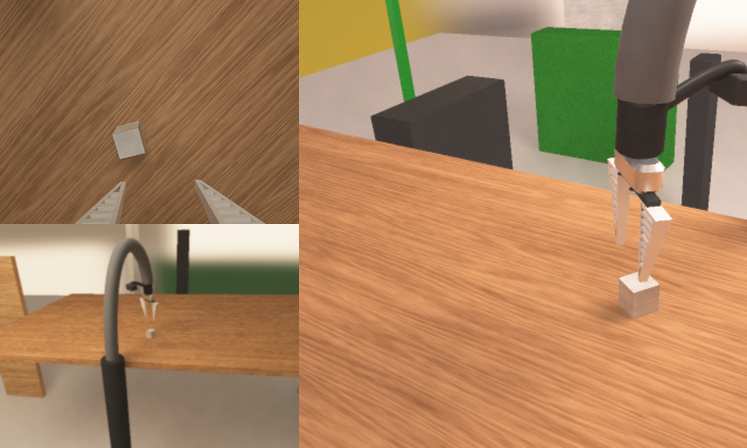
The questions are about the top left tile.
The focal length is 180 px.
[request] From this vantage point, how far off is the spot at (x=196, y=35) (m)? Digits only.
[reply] 0.214
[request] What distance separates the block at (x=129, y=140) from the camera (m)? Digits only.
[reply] 0.202
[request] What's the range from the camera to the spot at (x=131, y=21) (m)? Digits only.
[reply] 0.210
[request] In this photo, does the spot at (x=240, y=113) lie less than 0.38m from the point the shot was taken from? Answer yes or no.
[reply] Yes.
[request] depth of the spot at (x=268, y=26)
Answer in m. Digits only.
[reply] 0.214
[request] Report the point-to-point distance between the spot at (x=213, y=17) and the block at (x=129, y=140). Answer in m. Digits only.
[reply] 0.177
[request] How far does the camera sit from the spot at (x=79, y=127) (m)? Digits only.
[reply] 0.234
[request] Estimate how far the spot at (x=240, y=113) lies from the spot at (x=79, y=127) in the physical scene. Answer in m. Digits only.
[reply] 0.214
